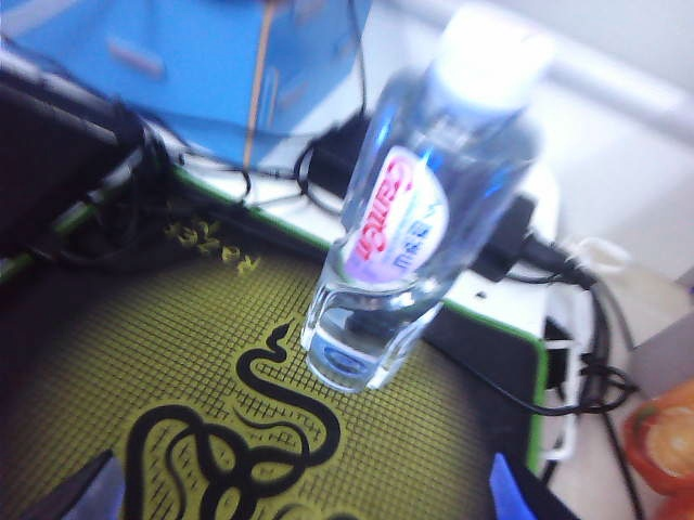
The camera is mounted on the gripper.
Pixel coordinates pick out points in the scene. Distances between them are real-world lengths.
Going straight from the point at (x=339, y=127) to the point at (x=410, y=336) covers 0.200 m.
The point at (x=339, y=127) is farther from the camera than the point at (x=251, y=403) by 0.127 m.
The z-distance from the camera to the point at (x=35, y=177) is 0.259 m.
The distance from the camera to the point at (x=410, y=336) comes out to 0.222 m.
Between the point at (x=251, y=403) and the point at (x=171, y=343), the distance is 0.051 m.
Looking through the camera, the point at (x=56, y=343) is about 0.235 m away.
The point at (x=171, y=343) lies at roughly 0.250 m from the camera.
